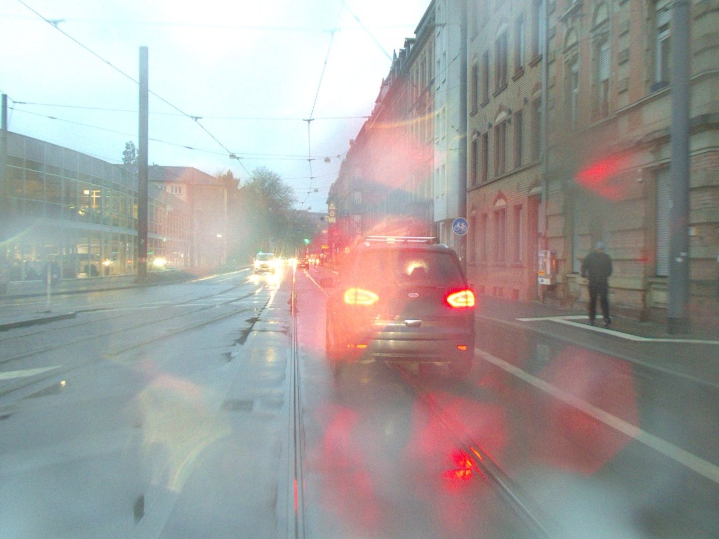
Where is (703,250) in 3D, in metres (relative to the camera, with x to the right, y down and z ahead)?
(6.76, -0.35, 16.03)

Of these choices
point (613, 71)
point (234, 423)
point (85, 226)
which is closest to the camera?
point (234, 423)

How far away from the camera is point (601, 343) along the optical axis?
14549 mm

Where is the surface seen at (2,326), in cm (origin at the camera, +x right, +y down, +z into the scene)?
(-746, 113, 1699)

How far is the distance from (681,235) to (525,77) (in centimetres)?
1494

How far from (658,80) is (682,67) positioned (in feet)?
9.44

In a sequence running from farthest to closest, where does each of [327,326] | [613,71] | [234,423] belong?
1. [613,71]
2. [327,326]
3. [234,423]

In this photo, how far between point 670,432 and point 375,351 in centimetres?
337

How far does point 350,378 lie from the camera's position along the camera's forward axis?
9655mm

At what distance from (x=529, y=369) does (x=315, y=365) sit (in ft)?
11.9

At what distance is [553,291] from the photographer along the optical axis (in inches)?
1018

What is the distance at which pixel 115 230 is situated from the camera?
53364 millimetres

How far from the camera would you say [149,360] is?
1199cm

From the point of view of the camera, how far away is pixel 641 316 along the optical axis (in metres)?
18.9

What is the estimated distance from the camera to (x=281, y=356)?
954 centimetres

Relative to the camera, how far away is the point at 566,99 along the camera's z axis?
24.7 metres

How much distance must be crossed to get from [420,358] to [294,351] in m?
1.50

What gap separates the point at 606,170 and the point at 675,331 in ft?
22.6

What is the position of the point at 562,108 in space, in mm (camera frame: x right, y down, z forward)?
(6265, -4754, 25110)

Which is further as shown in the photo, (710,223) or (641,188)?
(641,188)

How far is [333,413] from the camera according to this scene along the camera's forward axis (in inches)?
369

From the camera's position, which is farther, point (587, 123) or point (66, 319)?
point (587, 123)

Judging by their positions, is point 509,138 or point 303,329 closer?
point 303,329
